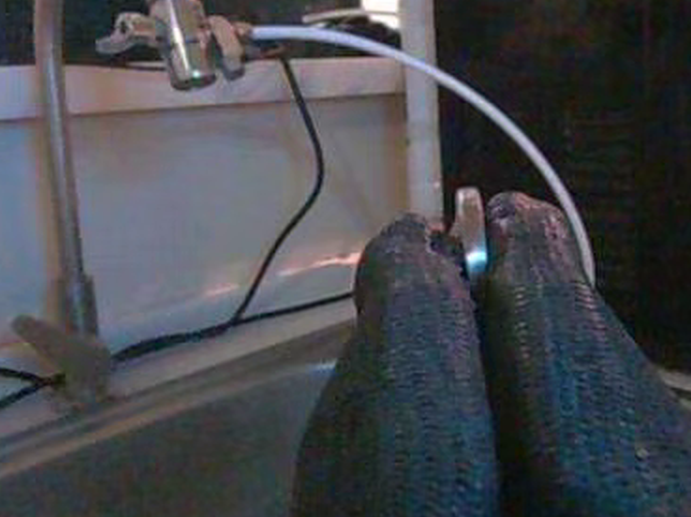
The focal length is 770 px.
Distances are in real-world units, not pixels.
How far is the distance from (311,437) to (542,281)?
27 mm

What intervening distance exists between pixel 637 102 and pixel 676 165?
5.1cm

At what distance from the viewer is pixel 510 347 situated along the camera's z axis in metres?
0.069

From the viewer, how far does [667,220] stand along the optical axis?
1.657 feet

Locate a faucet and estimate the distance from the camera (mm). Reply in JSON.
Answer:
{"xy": [55, 25], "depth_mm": 476}

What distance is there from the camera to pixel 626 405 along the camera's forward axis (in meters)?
0.061

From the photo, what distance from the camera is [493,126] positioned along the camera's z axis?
1.964 ft

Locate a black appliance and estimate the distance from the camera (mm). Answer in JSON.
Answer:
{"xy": [658, 25], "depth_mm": 474}

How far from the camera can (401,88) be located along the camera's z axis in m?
0.727

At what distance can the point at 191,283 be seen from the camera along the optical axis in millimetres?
658

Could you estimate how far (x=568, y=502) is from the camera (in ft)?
0.187

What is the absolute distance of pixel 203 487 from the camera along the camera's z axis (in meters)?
0.571

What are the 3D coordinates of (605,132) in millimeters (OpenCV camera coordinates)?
(185, -89, 524)

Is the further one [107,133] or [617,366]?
[107,133]

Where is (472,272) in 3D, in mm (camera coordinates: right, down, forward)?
(14, 2, 85)

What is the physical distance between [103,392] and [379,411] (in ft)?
1.742

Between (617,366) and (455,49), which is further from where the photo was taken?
(455,49)

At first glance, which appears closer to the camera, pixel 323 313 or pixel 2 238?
pixel 2 238
